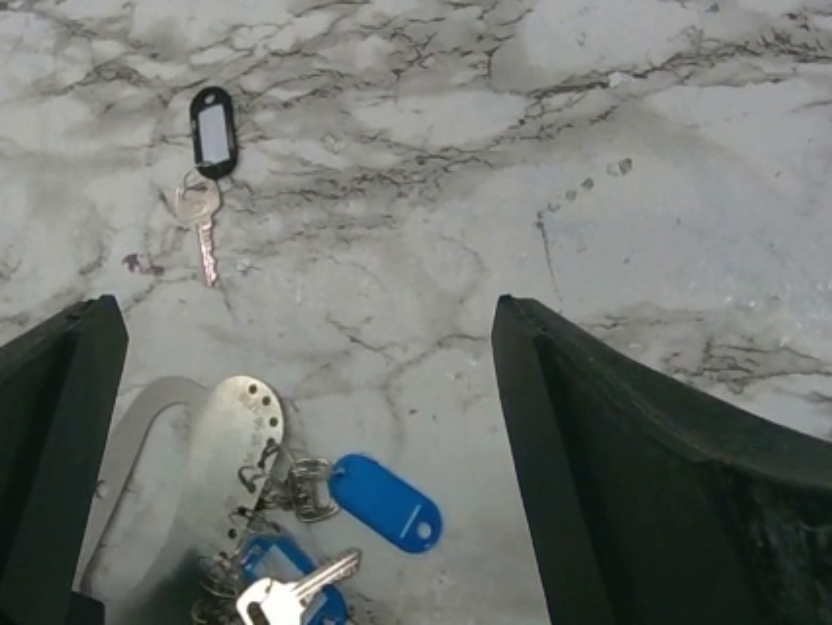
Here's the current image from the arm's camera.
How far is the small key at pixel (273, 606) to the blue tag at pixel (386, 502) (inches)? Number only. 2.4
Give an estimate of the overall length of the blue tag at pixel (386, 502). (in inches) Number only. 1.9
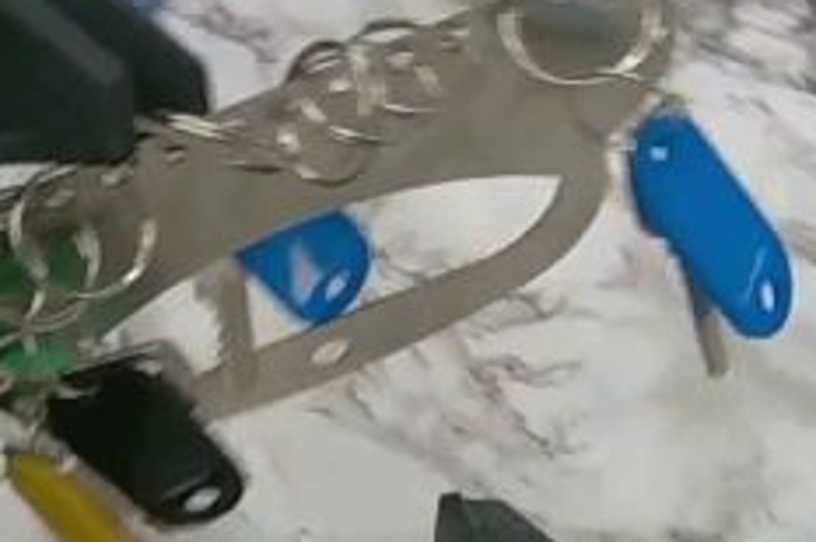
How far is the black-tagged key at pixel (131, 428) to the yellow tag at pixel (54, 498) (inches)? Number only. 0.8
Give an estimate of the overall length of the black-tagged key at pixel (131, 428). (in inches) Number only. 1.3
